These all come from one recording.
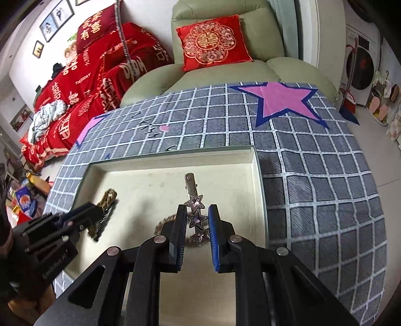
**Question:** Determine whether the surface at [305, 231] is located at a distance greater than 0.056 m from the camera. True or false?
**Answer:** true

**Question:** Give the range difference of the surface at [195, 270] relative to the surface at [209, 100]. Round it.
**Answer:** -0.17 m

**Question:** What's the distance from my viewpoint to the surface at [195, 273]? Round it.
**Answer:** 0.14 m

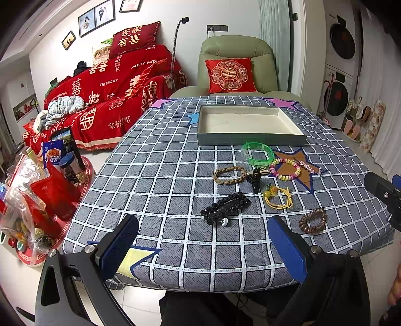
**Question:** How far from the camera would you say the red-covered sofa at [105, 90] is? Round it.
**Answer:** 1.45 m

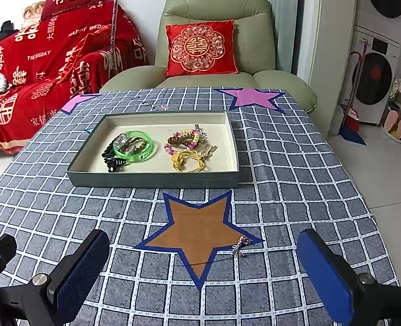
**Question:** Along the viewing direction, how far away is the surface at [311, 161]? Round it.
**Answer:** 0.41 m

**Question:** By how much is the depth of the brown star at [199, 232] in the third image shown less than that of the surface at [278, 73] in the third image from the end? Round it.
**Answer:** 0.22 m

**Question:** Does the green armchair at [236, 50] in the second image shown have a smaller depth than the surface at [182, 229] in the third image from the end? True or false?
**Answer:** false

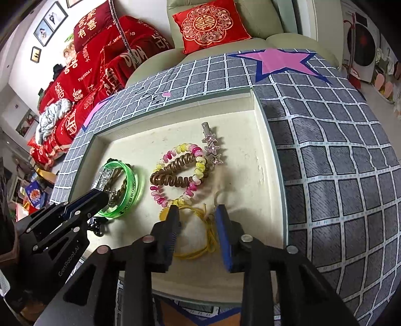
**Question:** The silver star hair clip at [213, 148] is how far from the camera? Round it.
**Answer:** 0.16 m

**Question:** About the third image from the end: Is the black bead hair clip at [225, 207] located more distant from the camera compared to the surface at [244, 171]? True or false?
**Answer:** false

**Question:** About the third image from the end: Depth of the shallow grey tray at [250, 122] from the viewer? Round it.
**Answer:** 0.45 m

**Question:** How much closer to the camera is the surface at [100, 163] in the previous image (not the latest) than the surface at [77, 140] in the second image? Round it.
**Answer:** 0.84 m

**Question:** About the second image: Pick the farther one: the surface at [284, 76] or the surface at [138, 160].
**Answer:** the surface at [284, 76]

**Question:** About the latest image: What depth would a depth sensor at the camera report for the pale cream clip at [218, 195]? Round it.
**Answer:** 0.15 m

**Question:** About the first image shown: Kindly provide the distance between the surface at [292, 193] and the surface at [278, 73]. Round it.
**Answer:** 0.62 m

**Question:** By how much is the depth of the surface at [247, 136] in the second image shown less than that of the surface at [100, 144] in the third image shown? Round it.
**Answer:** 0.10 m

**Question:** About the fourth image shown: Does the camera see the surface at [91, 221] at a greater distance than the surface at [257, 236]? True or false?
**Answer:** true

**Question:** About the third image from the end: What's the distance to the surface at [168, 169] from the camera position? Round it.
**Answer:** 0.32 m

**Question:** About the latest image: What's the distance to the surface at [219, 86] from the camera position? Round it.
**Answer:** 0.24 m

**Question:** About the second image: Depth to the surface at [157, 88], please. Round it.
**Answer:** 1.00 m

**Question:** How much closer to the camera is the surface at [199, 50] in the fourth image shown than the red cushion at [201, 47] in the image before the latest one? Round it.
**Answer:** 0.46 m

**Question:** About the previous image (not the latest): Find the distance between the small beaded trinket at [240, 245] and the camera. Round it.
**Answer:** 0.27 m

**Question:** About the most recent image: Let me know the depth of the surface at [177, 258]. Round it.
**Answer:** 0.13 m

